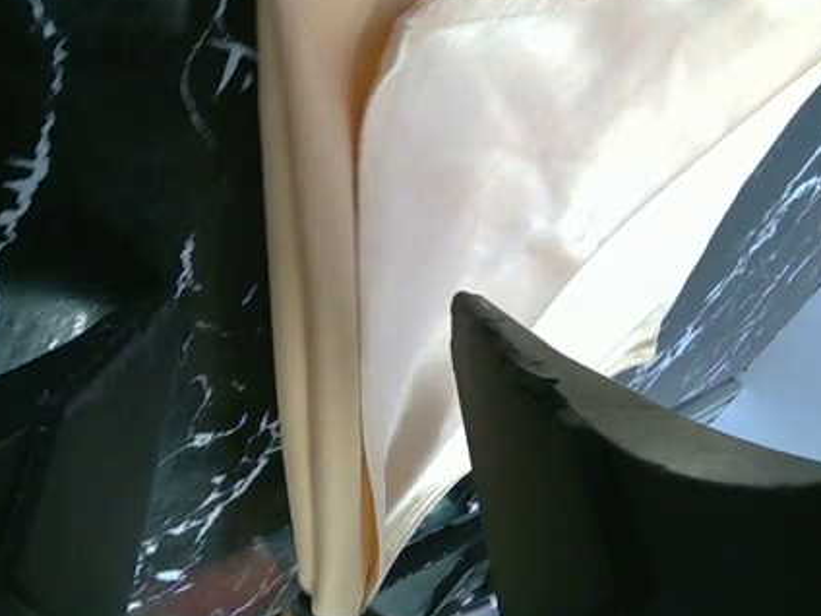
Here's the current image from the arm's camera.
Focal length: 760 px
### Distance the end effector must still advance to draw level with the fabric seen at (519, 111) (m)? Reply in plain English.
Roughly 0.046m ahead of the tips.

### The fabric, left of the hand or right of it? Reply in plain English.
Right, I think.

